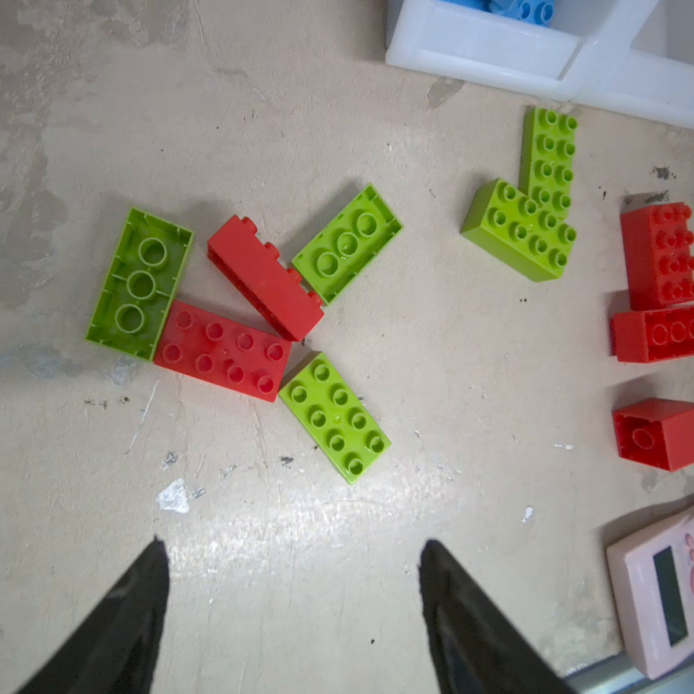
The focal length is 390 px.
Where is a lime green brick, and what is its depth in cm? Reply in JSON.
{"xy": [151, 254], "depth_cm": 19.5}
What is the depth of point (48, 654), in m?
0.196
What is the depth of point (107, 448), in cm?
20.3
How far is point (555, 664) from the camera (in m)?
0.260
